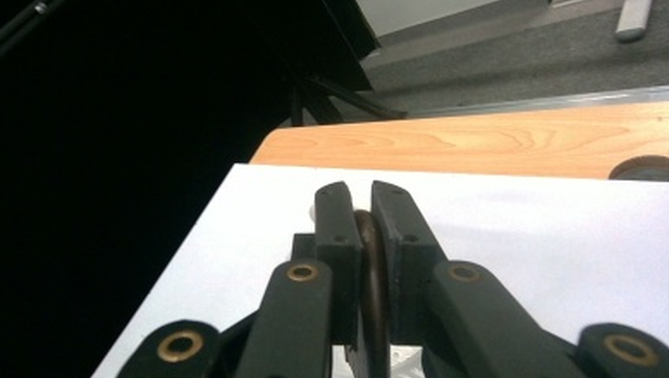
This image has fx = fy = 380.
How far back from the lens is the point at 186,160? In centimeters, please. 126.0
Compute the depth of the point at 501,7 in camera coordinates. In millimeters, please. 1618
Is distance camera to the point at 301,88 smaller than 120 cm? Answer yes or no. No.
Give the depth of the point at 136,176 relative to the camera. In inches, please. 44.7
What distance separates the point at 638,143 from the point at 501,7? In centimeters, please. 156.1
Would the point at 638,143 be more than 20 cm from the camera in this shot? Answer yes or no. Yes.
